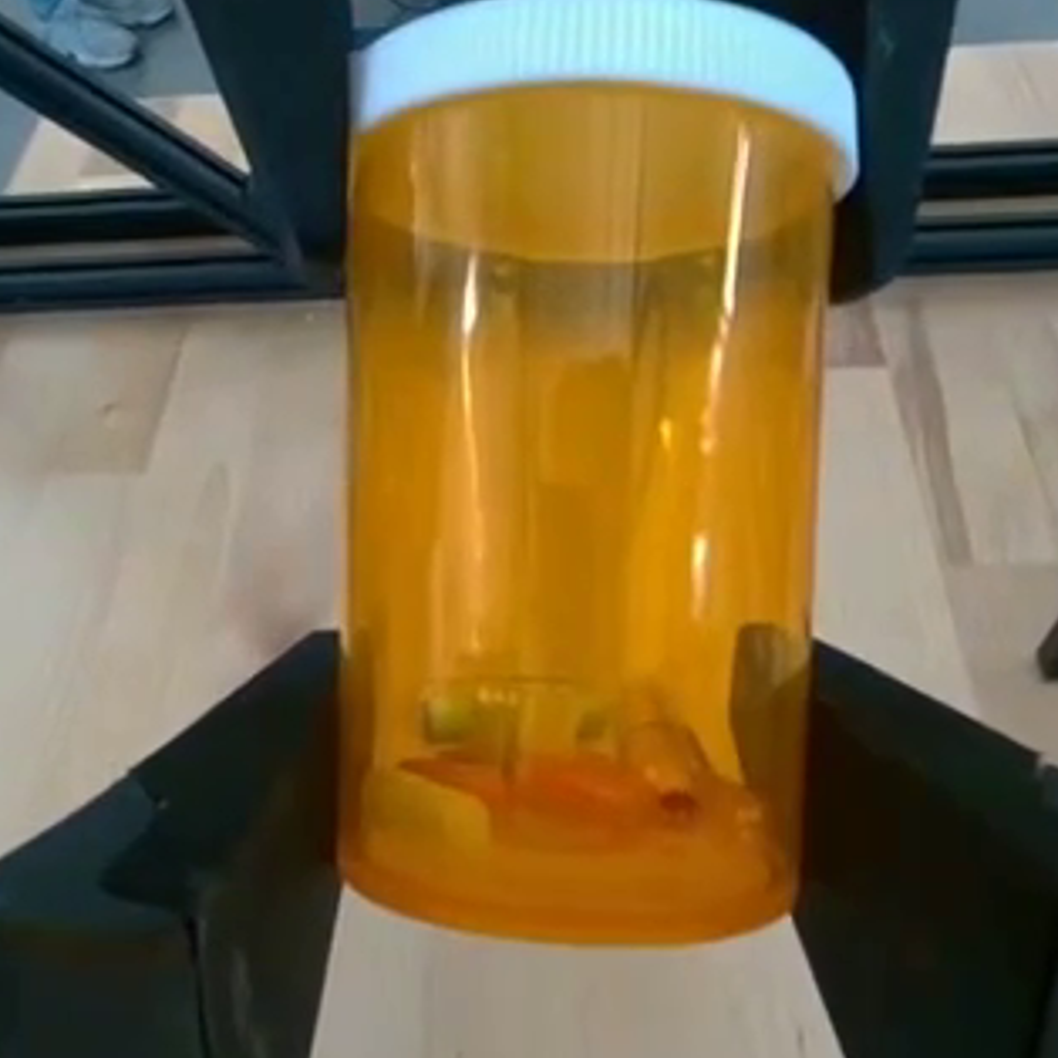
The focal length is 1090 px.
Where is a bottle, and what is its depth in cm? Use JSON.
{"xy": [608, 129], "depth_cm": 7.7}
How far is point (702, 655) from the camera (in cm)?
8.0
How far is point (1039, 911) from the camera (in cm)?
6.4
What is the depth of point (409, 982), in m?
0.34
